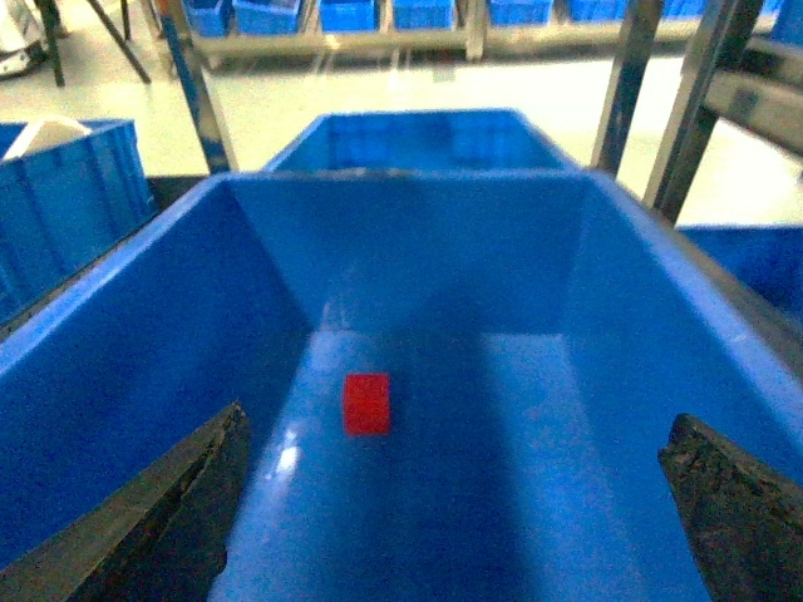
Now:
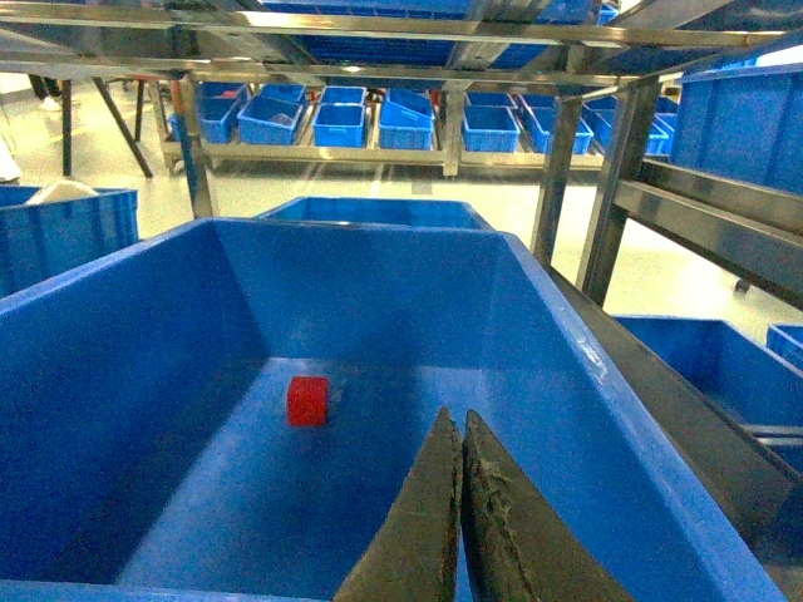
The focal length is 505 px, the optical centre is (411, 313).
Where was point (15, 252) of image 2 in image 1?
[5, 219]
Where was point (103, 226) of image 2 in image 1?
[102, 169]
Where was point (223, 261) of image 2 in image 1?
[245, 227]
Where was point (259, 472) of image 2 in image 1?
[321, 500]
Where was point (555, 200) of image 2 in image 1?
[626, 100]
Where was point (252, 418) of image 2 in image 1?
[303, 421]
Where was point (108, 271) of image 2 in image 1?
[104, 290]
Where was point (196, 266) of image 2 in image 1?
[214, 242]
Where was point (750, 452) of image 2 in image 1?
out of view
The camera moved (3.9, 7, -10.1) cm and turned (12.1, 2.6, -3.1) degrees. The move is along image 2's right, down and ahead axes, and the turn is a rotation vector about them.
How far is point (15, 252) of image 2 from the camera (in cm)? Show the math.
In image 1: (5, 219)
Lens distortion: small
Corrected for the turn = (5, 219) rotated by (-12.1, -2.6, 3.1) degrees = (-22, 302)
Disparity in y = 302 − 252 = 50 px
Pixels from centre = 302 − 313 = -11 px
Depth = (focal length × move down − pixels from centre × move ahead) / disparity = (505 × 7 − (-11) × (-10.1)) / 50 = (3535 − 111.1) / 50 = 3423.9 / 50 = 68.5 cm
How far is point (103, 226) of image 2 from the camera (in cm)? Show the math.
In image 1: (102, 169)
Lens distortion: small
Corrected for the turn = (102, 169) rotated by (-12.1, -2.6, 3.1) degrees = (88, 260)
Disparity in y = 260 − 226 = 34 px
Pixels from centre = 260 − 313 = -53 px
Depth = (focal length × move down − pixels from centre × move ahead) / disparity = (505 × 7 − (-53) × (-10.1)) / 34 = (3535 − 535.3) / 34 = 2999.7 / 34 = 88.2 cm
